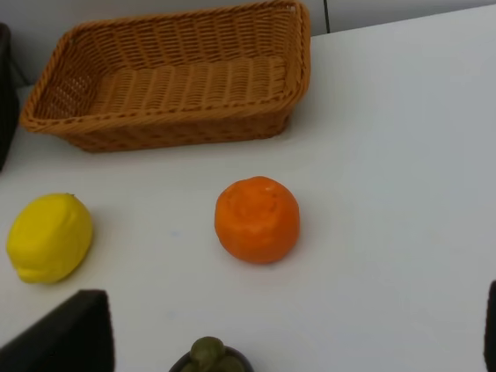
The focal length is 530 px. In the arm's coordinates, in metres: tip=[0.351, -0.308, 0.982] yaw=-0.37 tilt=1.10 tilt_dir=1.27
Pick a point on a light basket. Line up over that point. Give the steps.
Light basket: pixel (167, 126)
Where the gripper would land: below the picture
Gap right in the picture ≈ -0.146 m
Gap up in the picture ≈ 0.315 m
Picture right, in the arm's axes = (cos(yaw), sin(yaw)) = (cos(-0.37), sin(-0.37)) = (0.932, -0.362)
Picture up, in the arm's axes = (-sin(yaw), cos(yaw)) = (0.362, 0.932)
Move = gap right · picture right + gap up · picture up = -0.146 · (0.932, -0.362) + 0.315 · (0.362, 0.932) = (-0.022, 0.346) m
Goal = tip + move = (0.351, -0.308) + (-0.022, 0.346) = (0.329, 0.038) m
Distance to move = √((-0.022)² + 0.346²) = 0.347 m
Lined up to begin with (within 0.02 m)? 0.347 ≥ 0.02, so no
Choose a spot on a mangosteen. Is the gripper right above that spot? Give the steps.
Mangosteen: pixel (211, 366)
Where the gripper would land: below the picture
Gap right in the picture ≈ -0.079 m
Gap up in the picture ≈ 0.071 m
Picture right, in the arm's axes = (cos(yaw), sin(yaw)) = (cos(-0.37), sin(-0.37)) = (0.932, -0.362)
Picture up, in the arm's axes = (-sin(yaw), cos(yaw)) = (0.362, 0.932)
Move = gap right · picture right + gap up · picture up = -0.079 · (0.932, -0.362) + 0.071 · (0.362, 0.932) = (-0.048, 0.095) m
Goal = tip + move = (0.351, -0.308) + (-0.048, 0.095) = (0.303, -0.213) m
Distance to move = √((-0.048)² + 0.095²) = 0.106 m
Lined up (within 0.02 m)? 0.106 ≥ 0.02, so no
